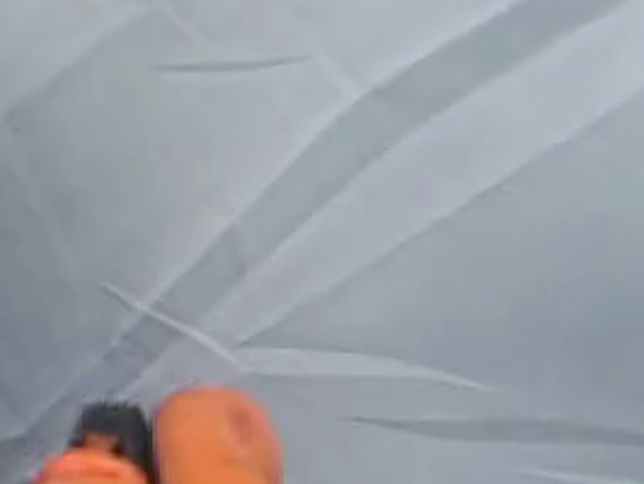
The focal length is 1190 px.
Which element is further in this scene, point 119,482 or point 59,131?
point 59,131

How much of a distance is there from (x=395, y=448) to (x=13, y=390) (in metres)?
0.188

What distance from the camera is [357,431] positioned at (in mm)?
456

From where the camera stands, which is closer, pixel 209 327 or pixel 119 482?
pixel 119 482

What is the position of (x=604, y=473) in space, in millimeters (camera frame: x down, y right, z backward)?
(73, 89, -407)

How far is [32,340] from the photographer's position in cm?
53.1

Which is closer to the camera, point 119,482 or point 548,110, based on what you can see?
point 119,482

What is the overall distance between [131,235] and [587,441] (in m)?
0.199

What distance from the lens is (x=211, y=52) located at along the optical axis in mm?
470

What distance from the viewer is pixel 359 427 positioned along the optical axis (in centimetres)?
45.5

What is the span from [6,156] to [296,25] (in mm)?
165

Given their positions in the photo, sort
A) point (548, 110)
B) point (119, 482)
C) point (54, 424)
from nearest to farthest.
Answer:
point (119, 482), point (548, 110), point (54, 424)

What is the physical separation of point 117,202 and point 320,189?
10.2cm

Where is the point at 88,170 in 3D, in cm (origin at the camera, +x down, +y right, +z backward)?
(-3.1, -10.1, -51.0)

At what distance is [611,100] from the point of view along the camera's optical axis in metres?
0.387

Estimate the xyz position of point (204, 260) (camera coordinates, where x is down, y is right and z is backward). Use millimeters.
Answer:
(8, -47, -483)

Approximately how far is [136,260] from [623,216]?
20.5 centimetres

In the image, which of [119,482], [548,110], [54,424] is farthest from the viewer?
[54,424]

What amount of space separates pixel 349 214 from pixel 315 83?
50mm

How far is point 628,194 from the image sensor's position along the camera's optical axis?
388mm

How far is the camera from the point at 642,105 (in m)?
0.381

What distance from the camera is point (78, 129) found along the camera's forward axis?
511 millimetres

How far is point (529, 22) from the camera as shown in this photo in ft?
1.305
